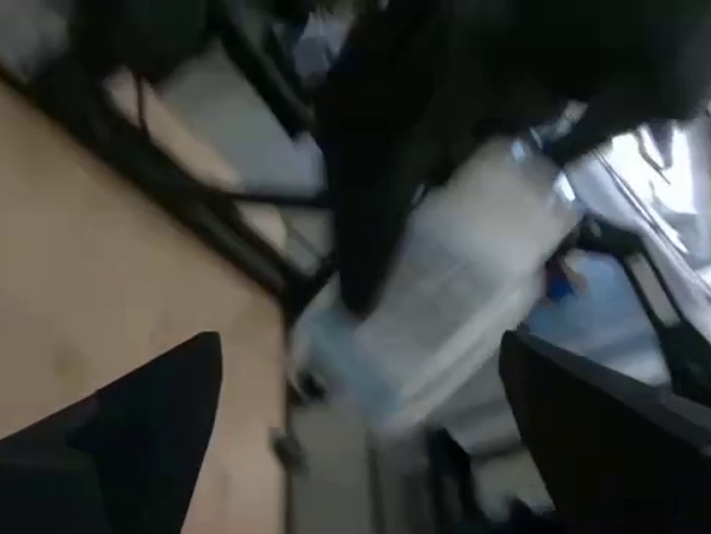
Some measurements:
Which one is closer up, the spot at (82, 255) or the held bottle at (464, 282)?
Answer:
held bottle at (464, 282)
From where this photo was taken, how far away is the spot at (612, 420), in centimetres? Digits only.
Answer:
7.5
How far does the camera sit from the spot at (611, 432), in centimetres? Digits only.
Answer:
7.5
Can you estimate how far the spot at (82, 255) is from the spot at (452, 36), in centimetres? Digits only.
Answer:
36.7
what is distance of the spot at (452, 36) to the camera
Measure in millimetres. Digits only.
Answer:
139
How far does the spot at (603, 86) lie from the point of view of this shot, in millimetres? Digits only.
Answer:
170
